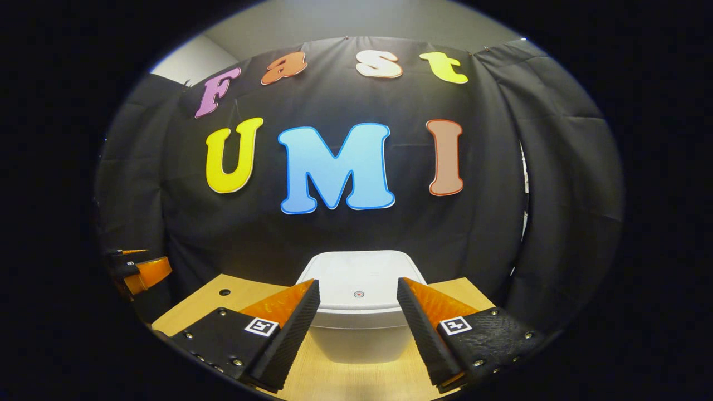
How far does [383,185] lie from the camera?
51.3cm

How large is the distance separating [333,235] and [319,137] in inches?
13.50

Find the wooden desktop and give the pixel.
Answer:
(334, 379)

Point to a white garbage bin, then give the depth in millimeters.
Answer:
(356, 312), 180 millimeters

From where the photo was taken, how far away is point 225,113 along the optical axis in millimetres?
489

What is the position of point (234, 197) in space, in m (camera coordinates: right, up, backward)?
(-0.440, 0.031, -0.526)

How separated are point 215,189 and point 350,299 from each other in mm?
657

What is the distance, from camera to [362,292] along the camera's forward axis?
0.704 feet

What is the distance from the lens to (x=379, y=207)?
0.523 m

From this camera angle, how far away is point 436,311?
0.083 metres

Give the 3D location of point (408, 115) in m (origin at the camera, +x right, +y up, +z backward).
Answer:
(0.166, 0.334, -0.496)

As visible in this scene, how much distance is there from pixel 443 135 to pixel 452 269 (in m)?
0.559

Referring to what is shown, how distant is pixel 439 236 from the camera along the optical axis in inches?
22.03

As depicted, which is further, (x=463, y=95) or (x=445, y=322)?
(x=463, y=95)

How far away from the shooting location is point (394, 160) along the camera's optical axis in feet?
1.677

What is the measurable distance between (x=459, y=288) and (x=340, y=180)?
608 mm

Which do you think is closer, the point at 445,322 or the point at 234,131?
the point at 445,322

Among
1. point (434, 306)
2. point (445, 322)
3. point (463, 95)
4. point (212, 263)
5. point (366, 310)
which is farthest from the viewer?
point (212, 263)

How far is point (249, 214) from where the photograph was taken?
53.5 cm
